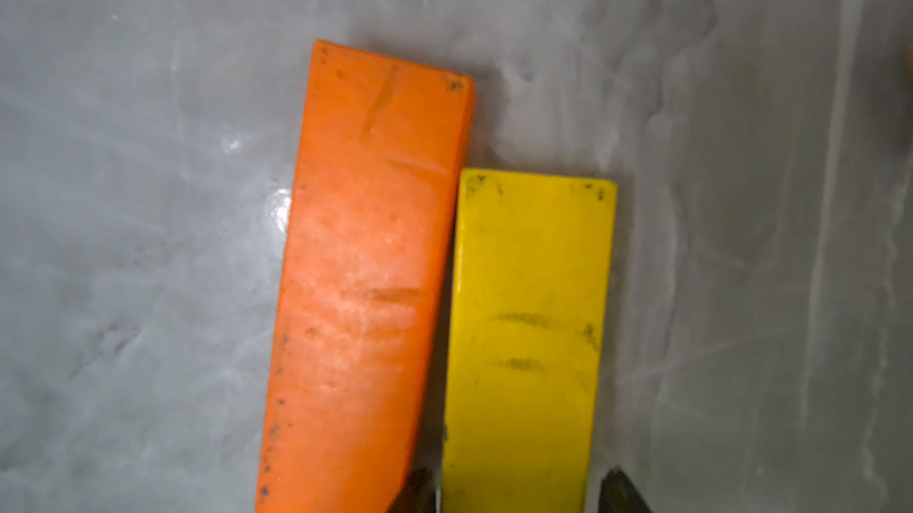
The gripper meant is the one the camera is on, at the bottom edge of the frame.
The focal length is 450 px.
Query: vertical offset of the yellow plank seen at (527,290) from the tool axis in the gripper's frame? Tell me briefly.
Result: Roughly 4.2 cm up.
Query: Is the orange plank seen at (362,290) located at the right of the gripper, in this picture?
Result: no
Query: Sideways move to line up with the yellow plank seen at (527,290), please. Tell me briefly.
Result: 0.2 cm to the right.
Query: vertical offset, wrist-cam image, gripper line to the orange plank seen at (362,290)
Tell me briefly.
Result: Should be 4.2 cm up.
